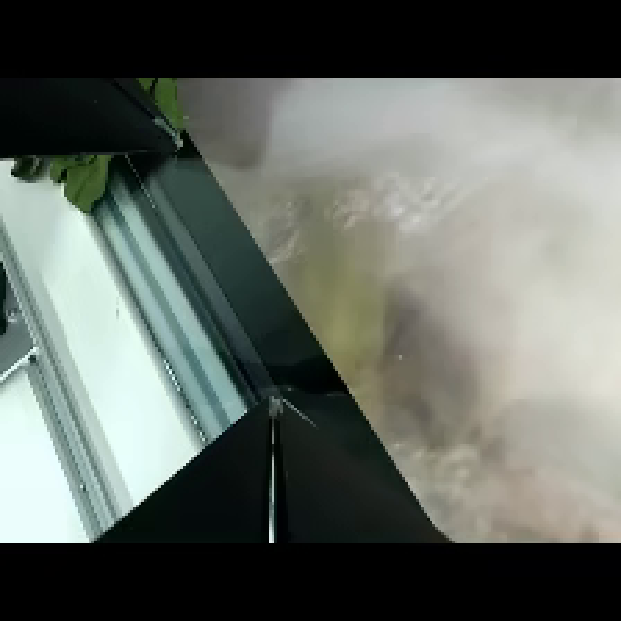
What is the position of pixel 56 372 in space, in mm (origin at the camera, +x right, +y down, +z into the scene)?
(-180, 24, 537)

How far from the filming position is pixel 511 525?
0.326m

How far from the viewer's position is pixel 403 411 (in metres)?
0.368

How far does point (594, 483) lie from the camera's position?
313 mm

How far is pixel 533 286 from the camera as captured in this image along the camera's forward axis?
0.352 meters

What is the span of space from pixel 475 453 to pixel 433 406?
3.4 centimetres

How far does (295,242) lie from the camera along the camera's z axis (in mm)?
433

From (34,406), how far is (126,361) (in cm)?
10.8

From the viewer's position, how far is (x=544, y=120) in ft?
1.231

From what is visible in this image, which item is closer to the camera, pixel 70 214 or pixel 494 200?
pixel 494 200

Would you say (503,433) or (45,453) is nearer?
(503,433)

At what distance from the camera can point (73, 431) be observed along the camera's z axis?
511 millimetres

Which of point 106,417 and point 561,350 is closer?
point 561,350

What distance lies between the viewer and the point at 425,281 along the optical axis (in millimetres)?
382

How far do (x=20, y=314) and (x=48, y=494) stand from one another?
6.58 inches

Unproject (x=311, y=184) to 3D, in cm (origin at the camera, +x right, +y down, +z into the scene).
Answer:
(2.9, -11.1, 43.9)

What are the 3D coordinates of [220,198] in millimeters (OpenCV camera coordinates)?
(-37, -110, 477)

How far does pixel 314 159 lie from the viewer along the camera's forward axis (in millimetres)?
444

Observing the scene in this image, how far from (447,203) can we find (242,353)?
16.3 centimetres

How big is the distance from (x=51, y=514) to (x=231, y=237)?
255mm

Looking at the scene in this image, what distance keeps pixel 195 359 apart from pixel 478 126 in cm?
23.9
